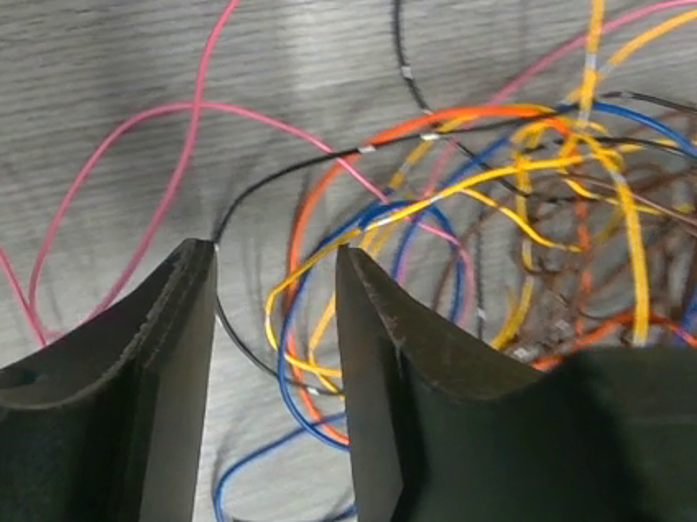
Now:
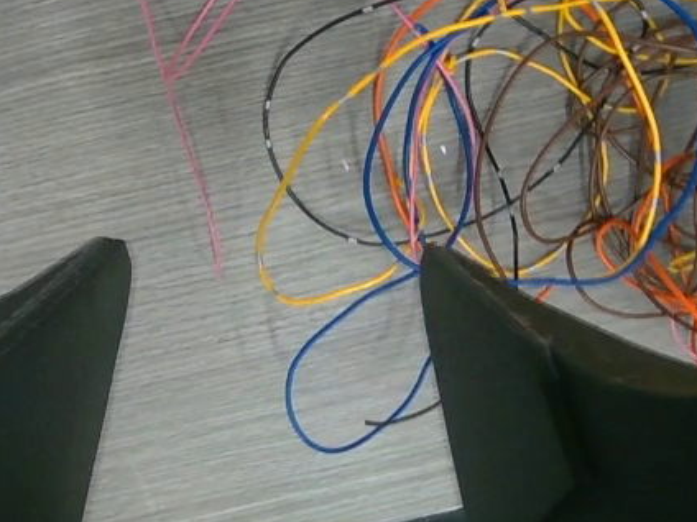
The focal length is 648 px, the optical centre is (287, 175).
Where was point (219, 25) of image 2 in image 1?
[48, 158]
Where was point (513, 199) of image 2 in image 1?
hidden
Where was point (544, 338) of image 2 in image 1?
on the gripper
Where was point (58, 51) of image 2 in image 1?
out of view
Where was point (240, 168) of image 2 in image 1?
hidden
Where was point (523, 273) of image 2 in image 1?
hidden
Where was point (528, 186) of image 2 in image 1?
hidden
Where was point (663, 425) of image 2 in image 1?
on the gripper
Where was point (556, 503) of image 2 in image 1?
on the gripper
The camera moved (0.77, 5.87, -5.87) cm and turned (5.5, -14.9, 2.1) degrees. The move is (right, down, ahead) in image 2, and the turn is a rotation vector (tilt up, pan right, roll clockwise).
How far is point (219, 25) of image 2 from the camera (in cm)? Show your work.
In image 1: (48, 158)
Lens distortion: small
Corrected for the turn = (48, 158) rotated by (-5.5, 14.9, -2.1) degrees = (227, 225)
Disparity in y = 225 - 25 = 200 px
Pixels from centre = 225 - 175 = 50 px
Depth = (focal length * move down - pixels from centre * move ahead) / disparity = (648 * 5.87 - 50 * (-5.87)) / 200 = (3803.76 - (-293.5)) / 200 = 4097.26 / 200 = 20.5 cm
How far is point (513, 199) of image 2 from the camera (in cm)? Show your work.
In image 1: hidden, so can't triangulate
Depth by eye ~ 23.4 cm
